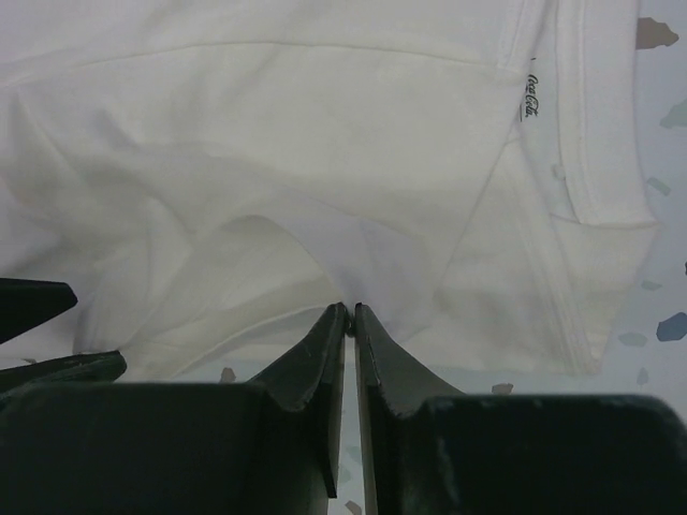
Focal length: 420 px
Q1. From the camera's point of view, which is nearer: the spot at <520, 337> or the spot at <55, 398>?
A1. The spot at <55, 398>

Q2. Is the spot at <101, 370> or the spot at <553, 413> the nearer one?
A2. The spot at <553, 413>

Q3. How far away does the spot at <654, 224> sit from the point where this was shot? Roughly is fine.
A3. 179 mm

Q4. Give me the depth of the collar seen at <601, 129>. Roughly is fine.
A4. 175 mm

Q5. How far into the scene is the spot at <385, 77>, counting from the camera? Roughly is fine.
A5. 184 mm

Q6. Say the depth of the spot at <233, 175>. Roughly is fine.
A6. 192 mm

